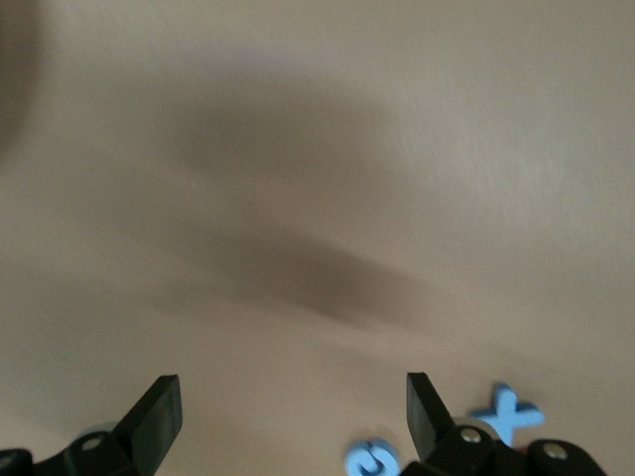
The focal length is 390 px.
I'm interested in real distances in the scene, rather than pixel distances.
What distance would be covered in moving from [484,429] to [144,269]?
19.1 cm

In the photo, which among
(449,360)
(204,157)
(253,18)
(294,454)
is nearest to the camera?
(253,18)

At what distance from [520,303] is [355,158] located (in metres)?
0.119

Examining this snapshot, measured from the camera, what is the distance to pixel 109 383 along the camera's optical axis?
24.7 centimetres

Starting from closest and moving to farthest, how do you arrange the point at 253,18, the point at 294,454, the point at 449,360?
the point at 253,18 → the point at 449,360 → the point at 294,454

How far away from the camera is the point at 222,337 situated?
230 mm

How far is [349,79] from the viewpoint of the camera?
0.182 meters

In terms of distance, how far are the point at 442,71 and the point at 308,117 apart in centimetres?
6.6

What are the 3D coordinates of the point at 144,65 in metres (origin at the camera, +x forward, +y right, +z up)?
(0.190, -0.087, 0.087)

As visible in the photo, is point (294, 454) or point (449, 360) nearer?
point (449, 360)

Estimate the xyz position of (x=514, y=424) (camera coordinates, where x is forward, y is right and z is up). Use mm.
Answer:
(220, 113, -107)

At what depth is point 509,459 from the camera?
0.100m

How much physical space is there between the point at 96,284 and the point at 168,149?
95mm

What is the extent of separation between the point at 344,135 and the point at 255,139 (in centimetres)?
4.5

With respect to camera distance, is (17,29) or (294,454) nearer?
(17,29)

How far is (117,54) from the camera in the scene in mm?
189

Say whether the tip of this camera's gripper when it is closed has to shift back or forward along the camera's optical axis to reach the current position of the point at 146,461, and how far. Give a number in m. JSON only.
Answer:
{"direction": "back", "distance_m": 0.046}

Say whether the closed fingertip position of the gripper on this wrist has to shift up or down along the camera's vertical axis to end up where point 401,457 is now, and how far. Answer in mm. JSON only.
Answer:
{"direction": "down", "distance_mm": 79}

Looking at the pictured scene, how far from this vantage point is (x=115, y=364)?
0.243 m

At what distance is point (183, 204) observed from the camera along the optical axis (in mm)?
208

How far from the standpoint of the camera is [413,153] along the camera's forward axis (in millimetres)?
188

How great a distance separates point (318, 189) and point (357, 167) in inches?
0.90

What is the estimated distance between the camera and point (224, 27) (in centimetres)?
18.1

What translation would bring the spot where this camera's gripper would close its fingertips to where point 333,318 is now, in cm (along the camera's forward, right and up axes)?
(5.5, 1.9, 1.5)

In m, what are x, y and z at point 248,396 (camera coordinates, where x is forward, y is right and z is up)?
(0.241, -0.045, -0.099)

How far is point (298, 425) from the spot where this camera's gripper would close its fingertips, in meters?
0.100

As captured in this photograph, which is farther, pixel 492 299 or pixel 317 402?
pixel 317 402
